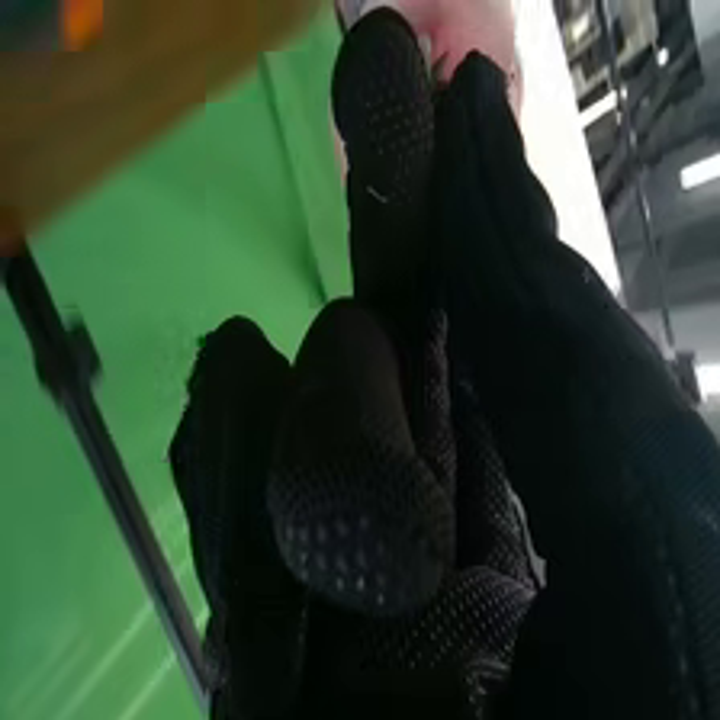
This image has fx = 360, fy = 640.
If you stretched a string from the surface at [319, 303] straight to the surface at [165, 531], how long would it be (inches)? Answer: 23.2 inches
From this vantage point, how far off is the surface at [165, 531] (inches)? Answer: 37.9 inches
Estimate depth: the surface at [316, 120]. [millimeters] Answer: 1211 millimeters
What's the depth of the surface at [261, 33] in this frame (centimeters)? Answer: 31.9 centimeters
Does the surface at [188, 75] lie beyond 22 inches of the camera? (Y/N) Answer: N
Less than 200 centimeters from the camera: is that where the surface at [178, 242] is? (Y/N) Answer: Y
